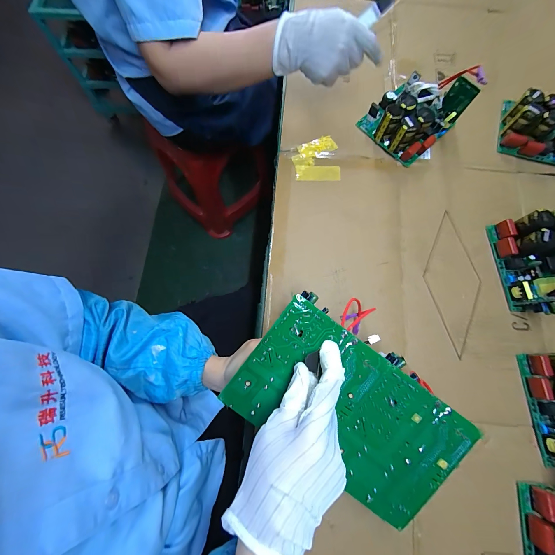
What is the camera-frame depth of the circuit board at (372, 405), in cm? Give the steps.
Opposite edges: (260, 341), (446, 479)
Actual size across the line of sight ≈ 25.9 cm
Size in the image = √((446 - 260)² + (479 - 341)²) = 232 px
Focal length ≈ 270 px
Distance = focal length × actual size / size in the image = 270 × 25.9 / 232 = 30.1 cm
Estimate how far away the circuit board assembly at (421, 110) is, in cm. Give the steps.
Opposite edges: (479, 65), (394, 159)
Actual size across the line of sight ≈ 21.2 cm
Size in the image = √((479 - 394)² + (159 - 65)²) = 127 px
Distance = focal length × actual size / size in the image = 270 × 21.2 / 127 = 45.1 cm
